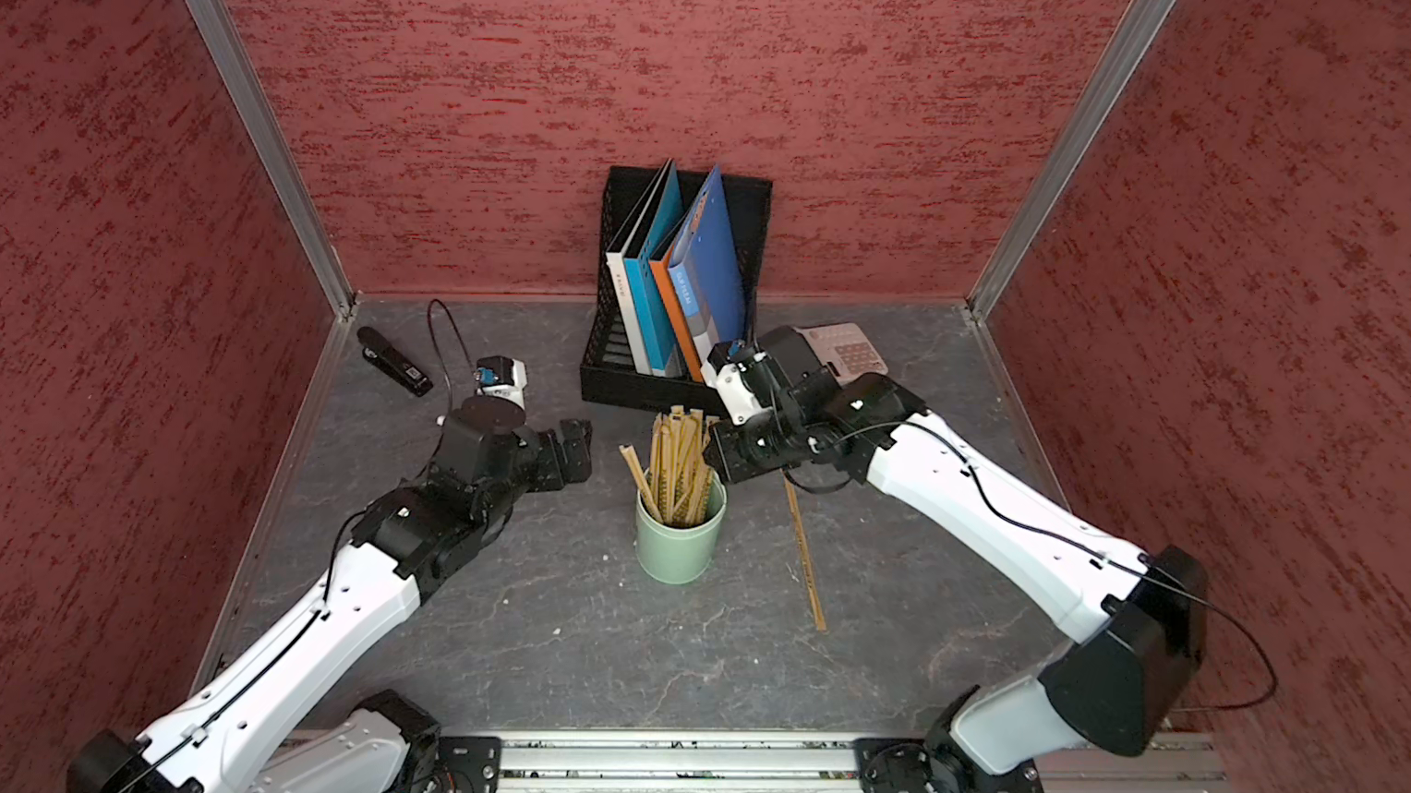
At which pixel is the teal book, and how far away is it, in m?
(668, 215), 0.925 m
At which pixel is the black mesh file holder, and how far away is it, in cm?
(609, 366), 115.4 cm
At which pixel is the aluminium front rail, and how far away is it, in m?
(581, 777), 0.767 m
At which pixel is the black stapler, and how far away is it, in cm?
(375, 344), 111.2 cm
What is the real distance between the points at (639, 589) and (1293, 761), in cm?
70.6
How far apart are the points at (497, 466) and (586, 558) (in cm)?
38.8
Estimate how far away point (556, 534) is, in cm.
93.8
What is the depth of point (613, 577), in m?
0.91
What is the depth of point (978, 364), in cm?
116.7
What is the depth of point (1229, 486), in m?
0.76
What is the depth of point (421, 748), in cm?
66.2
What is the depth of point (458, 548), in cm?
54.5
